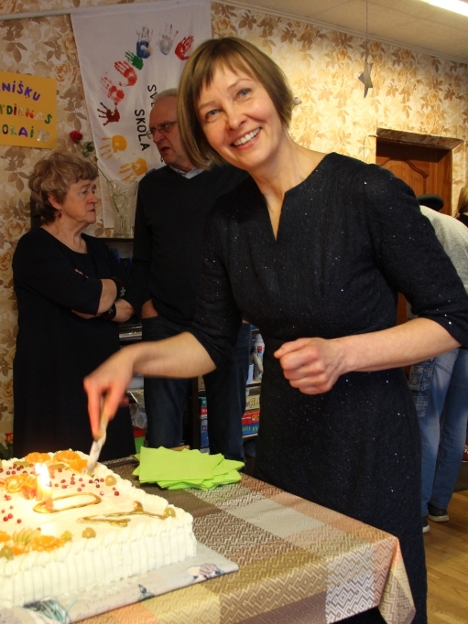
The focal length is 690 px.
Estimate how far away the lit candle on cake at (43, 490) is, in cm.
110.9
